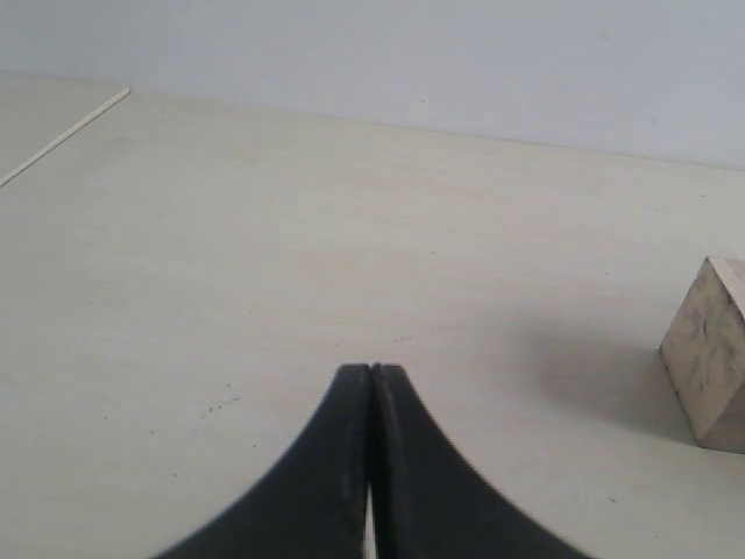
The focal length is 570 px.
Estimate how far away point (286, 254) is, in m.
0.447
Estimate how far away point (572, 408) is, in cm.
33.7
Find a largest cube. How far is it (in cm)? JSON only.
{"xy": [709, 354], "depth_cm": 31.8}
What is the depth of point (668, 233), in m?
0.510
